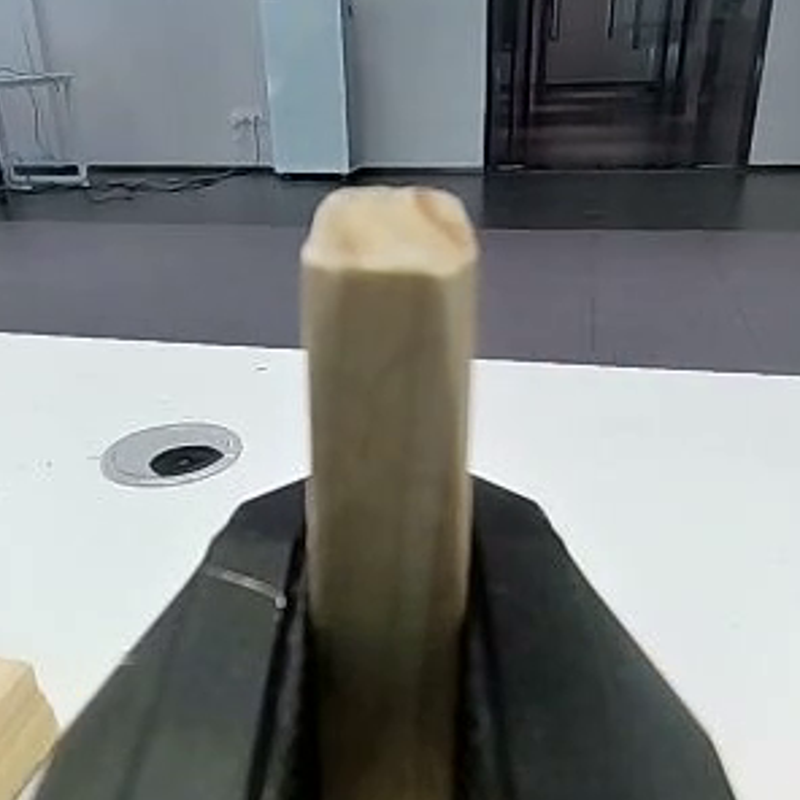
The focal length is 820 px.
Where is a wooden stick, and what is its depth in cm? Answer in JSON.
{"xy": [385, 447], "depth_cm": 6.3}
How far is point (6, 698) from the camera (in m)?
0.17
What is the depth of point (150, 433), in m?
0.32
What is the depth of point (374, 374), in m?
0.06
